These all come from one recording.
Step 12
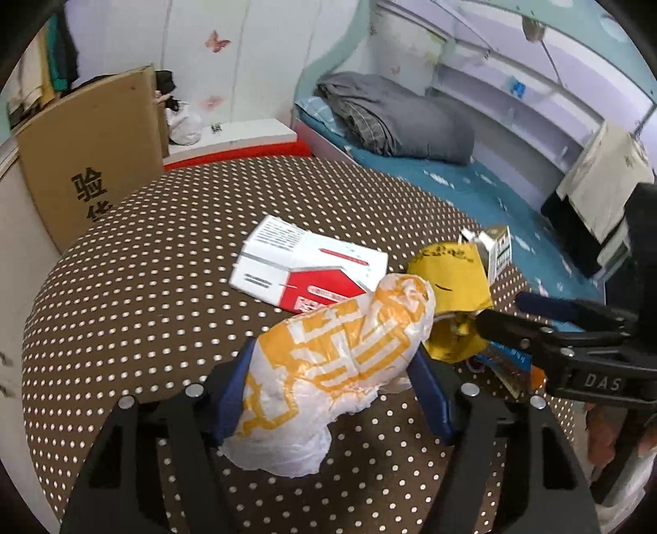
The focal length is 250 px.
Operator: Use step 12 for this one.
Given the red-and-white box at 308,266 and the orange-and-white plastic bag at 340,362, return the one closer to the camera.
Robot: Pretty sure it's the orange-and-white plastic bag.
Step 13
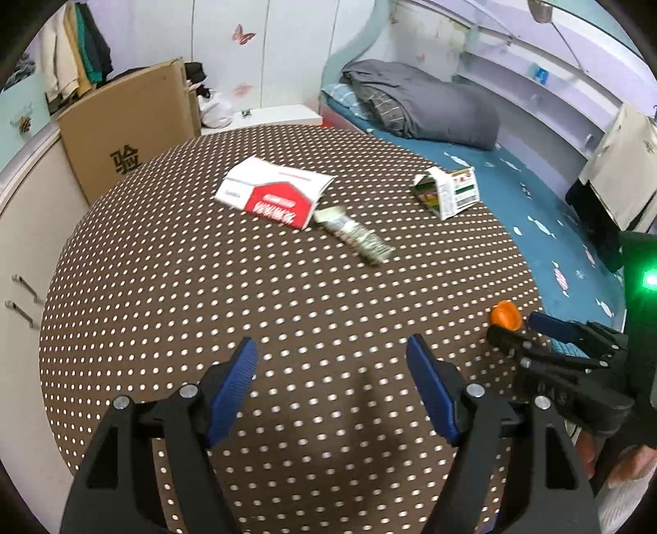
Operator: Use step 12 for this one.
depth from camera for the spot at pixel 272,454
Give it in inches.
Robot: 2.9 in or so.
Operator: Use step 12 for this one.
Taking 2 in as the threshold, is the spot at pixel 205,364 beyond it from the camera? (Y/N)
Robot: Y.
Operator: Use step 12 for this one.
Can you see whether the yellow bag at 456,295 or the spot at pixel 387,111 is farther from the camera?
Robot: That's the spot at pixel 387,111.
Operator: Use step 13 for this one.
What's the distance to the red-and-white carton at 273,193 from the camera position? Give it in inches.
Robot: About 8.9 in from the camera.
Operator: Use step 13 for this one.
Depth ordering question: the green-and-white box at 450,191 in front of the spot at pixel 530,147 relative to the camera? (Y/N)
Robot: Y.
